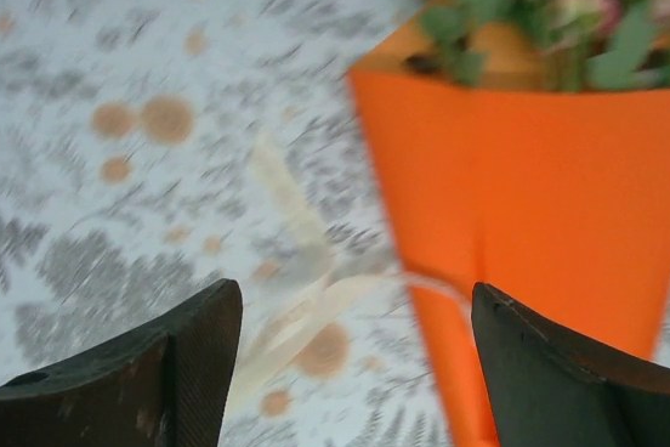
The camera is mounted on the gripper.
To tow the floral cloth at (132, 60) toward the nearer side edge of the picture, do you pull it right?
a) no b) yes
a
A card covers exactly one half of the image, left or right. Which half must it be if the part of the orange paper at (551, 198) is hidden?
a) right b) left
a
